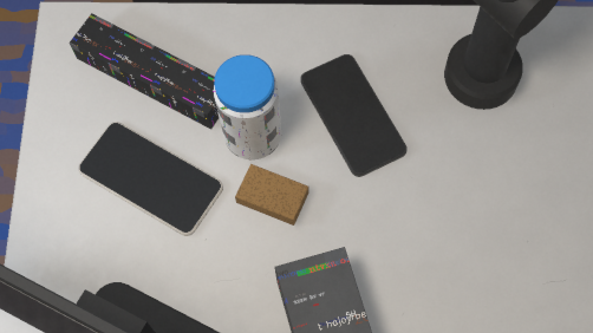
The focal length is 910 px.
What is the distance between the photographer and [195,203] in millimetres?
1015

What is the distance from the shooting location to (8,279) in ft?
1.784

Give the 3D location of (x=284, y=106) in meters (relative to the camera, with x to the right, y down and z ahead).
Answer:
(-0.014, -0.070, 1.066)

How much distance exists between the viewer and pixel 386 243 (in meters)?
1.001

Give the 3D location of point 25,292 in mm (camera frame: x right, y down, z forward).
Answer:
(-160, 74, 541)

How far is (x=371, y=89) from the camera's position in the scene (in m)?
1.064

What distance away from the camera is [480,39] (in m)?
0.964

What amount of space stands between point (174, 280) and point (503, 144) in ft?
1.328

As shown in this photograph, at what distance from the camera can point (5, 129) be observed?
2.091 meters

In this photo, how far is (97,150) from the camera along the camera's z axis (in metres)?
1.041

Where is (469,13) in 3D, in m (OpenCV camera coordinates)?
(0.212, -0.188, 1.109)

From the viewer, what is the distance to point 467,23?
1104 mm

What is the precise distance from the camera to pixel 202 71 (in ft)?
3.417
